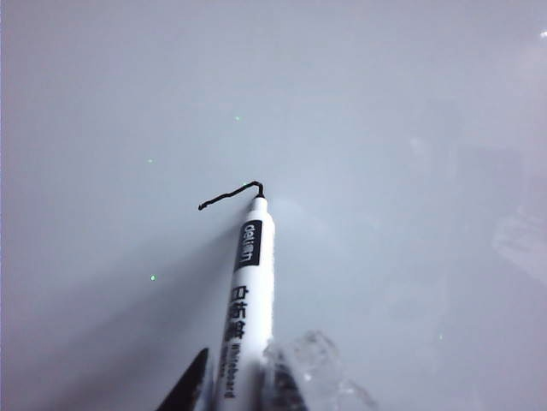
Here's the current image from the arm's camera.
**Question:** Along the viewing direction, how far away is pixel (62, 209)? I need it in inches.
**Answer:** ~8.1 in

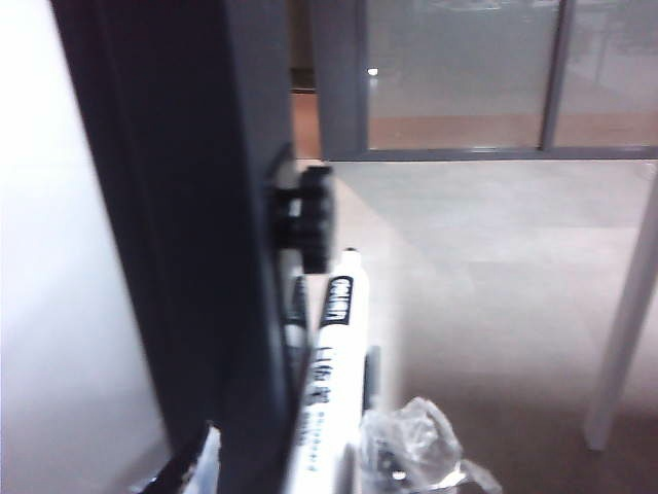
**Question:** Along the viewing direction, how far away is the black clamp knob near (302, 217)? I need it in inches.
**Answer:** ~3.4 in

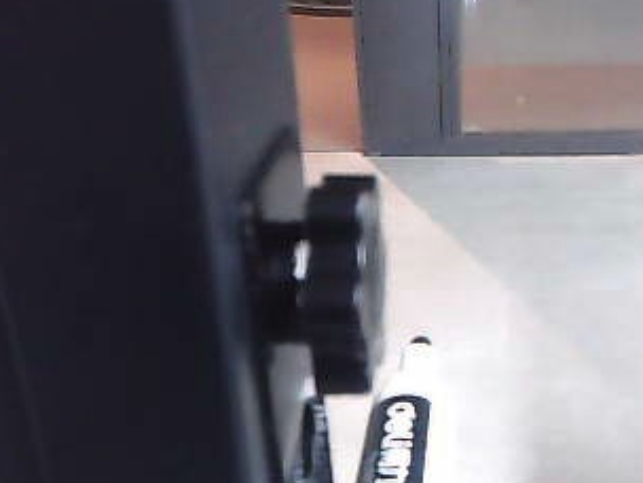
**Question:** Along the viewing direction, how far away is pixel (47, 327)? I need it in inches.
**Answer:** ~3.4 in

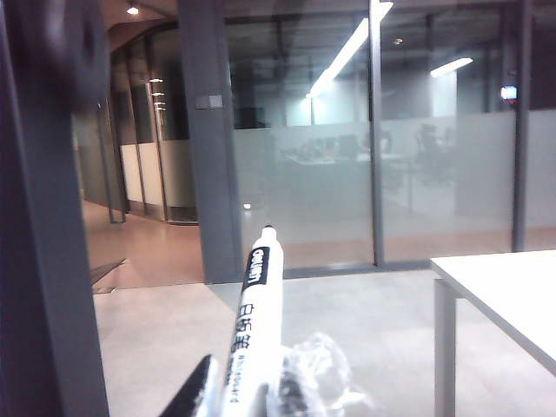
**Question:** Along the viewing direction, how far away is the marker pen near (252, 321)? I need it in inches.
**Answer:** ~4.7 in

